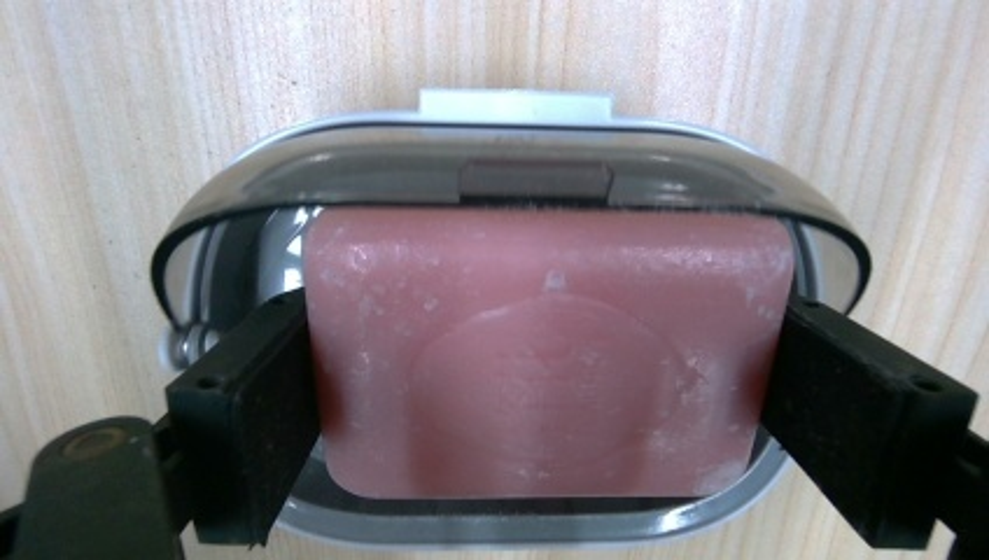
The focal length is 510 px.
the pink soap bar at 544,341 measured width - 4.4 cm.
length of the pink soap bar at 544,341 - 6.8 cm.
